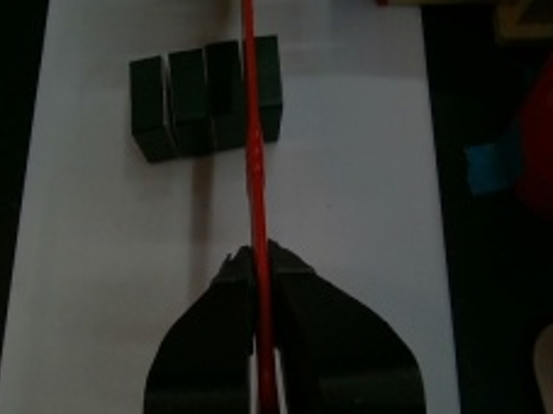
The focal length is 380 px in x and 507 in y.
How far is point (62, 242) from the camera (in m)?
0.239
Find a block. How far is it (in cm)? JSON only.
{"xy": [149, 88], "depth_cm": 21.5}
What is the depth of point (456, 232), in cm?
22.7
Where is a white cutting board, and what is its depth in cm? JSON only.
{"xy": [115, 247], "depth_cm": 23.7}
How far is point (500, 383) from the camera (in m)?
0.211
